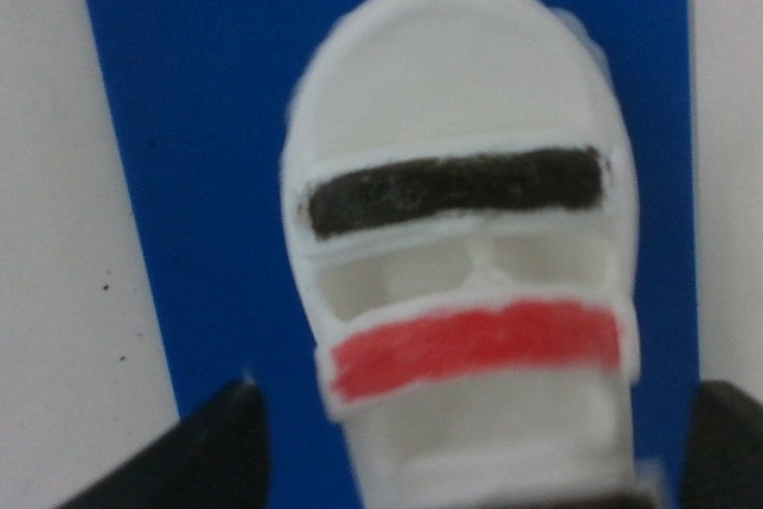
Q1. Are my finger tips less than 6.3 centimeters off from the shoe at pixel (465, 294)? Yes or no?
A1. Yes.

